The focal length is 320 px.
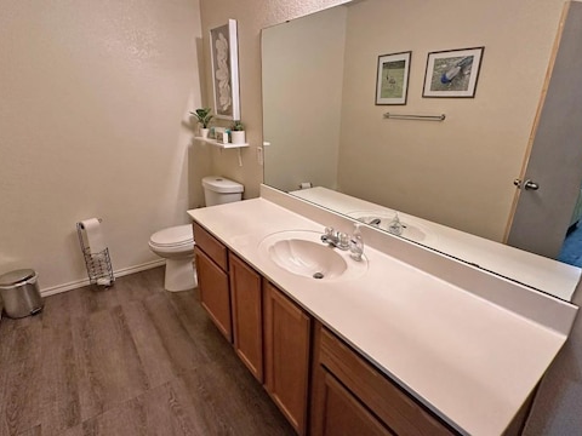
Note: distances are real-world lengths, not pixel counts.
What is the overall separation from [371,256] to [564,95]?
86 centimetres

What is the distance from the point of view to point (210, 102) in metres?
2.77

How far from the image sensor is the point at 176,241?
8.06ft

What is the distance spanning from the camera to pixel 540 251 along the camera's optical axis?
3.26ft

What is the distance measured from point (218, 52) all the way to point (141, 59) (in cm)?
61

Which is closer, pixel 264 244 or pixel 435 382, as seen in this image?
pixel 435 382

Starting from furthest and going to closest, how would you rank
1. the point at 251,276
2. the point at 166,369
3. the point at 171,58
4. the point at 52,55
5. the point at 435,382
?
the point at 171,58, the point at 52,55, the point at 166,369, the point at 251,276, the point at 435,382

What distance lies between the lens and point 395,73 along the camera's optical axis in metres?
1.29

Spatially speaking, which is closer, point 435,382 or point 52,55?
point 435,382

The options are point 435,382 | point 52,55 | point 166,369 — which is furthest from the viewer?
point 52,55

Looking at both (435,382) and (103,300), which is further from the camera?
(103,300)

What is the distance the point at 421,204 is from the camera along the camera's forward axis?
1.31 meters

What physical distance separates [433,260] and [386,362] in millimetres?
546

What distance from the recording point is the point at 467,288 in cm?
112

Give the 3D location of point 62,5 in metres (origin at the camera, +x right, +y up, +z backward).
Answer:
(-1.49, 1.39, -2.14)

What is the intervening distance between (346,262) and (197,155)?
206 centimetres

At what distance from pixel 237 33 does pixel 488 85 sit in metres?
1.76

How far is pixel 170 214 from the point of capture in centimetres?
298

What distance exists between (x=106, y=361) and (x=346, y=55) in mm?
2150

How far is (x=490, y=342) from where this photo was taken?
885 mm

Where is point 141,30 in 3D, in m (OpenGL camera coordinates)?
(-1.11, 1.40, -2.42)

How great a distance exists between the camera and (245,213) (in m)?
1.99

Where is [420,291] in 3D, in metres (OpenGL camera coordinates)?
(0.47, -0.27, -1.13)
